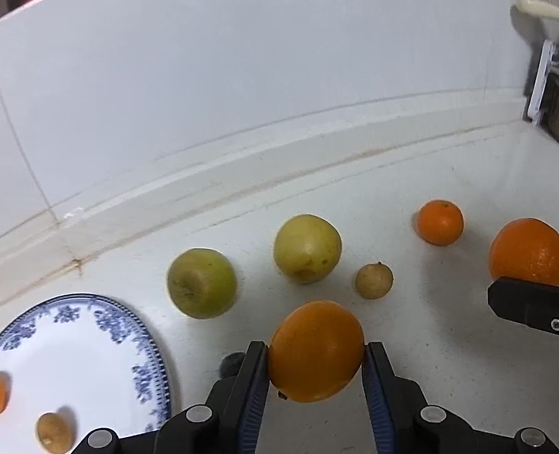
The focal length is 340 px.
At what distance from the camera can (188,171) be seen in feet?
1.012

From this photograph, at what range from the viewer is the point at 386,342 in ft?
0.666

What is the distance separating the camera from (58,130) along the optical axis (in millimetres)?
234

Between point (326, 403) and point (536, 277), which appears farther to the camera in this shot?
point (326, 403)

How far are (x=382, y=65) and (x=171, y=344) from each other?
1.120ft

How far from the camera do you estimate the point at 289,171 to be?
35.0 cm

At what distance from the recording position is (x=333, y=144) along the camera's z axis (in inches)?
13.95

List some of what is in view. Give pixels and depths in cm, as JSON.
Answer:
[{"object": "small brown fruit", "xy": [55, 433], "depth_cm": 14.8}, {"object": "blue-patterned plate", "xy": [98, 348], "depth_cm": 21.2}, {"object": "smooth orange", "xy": [316, 350], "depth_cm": 10.4}]

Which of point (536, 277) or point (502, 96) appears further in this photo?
point (502, 96)

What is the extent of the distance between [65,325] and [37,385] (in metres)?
0.056

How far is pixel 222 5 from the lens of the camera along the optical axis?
0.235 metres

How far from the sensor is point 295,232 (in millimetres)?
229

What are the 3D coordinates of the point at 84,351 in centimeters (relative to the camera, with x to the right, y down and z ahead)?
(-15.0, 8.8, 21.2)

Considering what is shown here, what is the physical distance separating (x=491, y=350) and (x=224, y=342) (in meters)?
0.184

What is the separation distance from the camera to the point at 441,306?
21.8 cm

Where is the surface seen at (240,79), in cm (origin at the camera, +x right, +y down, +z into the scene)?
(-3.7, -13.4, 28.5)

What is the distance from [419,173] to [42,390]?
0.416m
